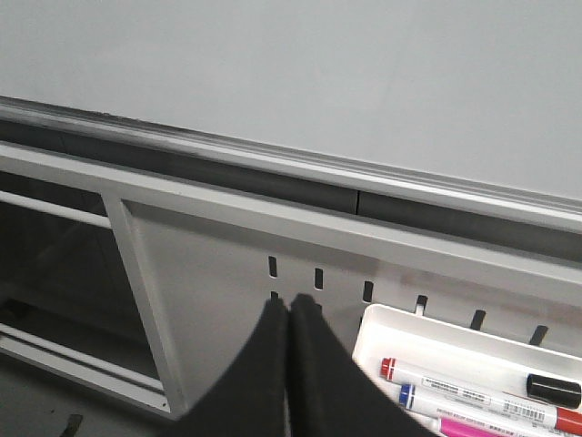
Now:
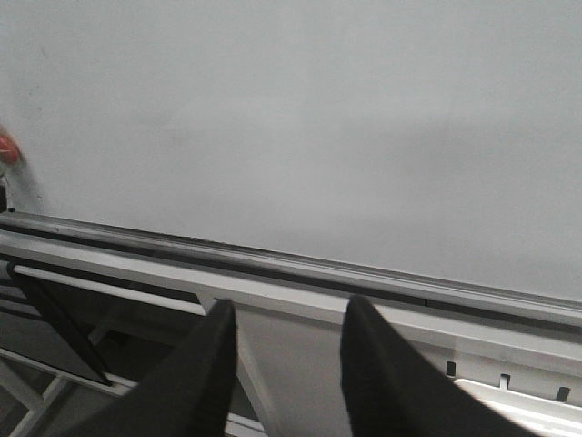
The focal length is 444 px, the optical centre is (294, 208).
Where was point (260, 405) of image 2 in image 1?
[162, 355]
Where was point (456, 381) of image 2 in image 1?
[370, 306]
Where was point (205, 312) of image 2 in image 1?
[110, 225]
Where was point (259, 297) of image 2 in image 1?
[173, 196]
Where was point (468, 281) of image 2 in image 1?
[398, 165]
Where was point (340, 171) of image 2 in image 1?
[277, 10]
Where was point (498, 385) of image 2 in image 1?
[414, 311]
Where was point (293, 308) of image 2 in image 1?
[209, 210]
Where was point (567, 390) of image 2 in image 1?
[482, 314]
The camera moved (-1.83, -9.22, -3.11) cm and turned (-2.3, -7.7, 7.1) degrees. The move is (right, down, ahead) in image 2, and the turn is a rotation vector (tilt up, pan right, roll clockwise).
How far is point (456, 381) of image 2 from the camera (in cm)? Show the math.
Same point in image 1: (370, 306)
Lens distortion: small
Corrected for the turn = (370, 306) rotated by (2.3, 7.7, -7.1) degrees = (443, 276)
Disparity in y = 276 - 381 = -105 px
Pixels from centre = 276 - 208 = 68 px
Depth = (focal length · move down - pixels from centre · move ahead) / disparity = (444 · (-9.22) - 68 · (-3.11)) / (-105) = (-4093.68 - (-211.48)) / (-105) = -3882.2 / (-105) = 37.0 cm
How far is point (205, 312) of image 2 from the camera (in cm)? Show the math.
Same point in image 1: (110, 225)
Lens distortion: small
Corrected for the turn = (110, 225) rotated by (2.3, 7.7, -7.1) degrees = (179, 225)
Disparity in y = 225 - 312 = -87 px
Pixels from centre = 225 - 208 = 17 px
Depth = (focal length · move down - pixels from centre · move ahead) / disparity = (444 · (-9.22) - 17 · (-3.11)) / (-87) = (-4093.68 - (-52.87)) / (-87) = -4040.81 / (-87) = 46.4 cm
